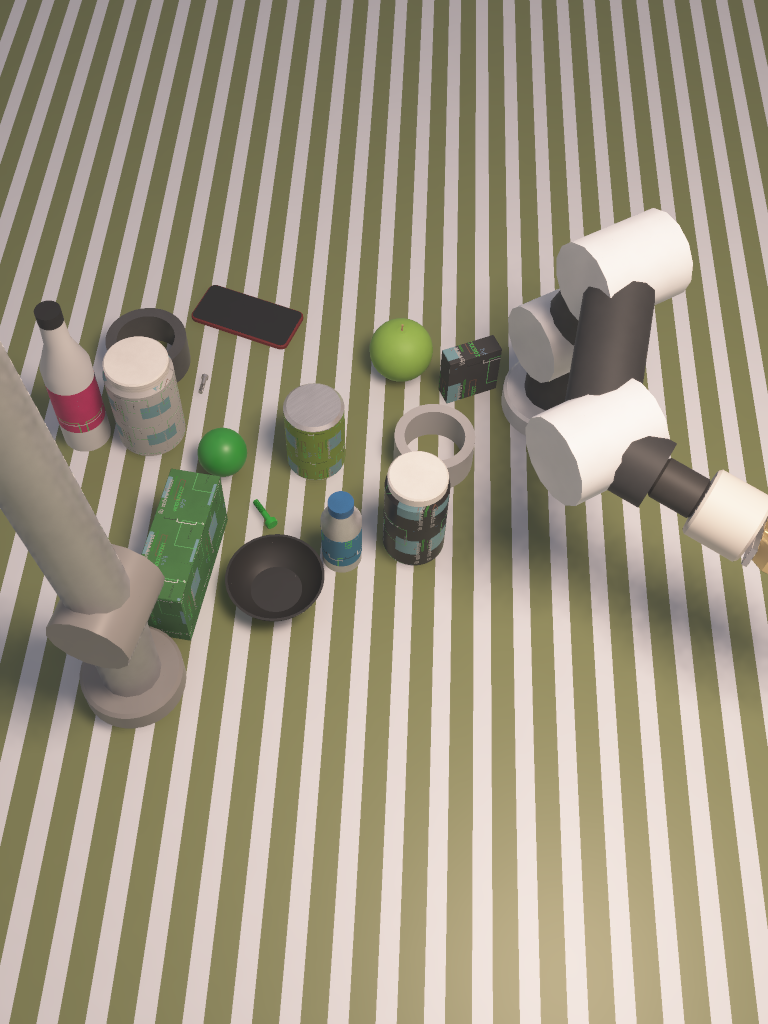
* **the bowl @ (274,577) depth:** 138 cm
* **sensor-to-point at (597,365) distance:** 116 cm
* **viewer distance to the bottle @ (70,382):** 136 cm
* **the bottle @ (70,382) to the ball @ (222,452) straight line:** 20 cm
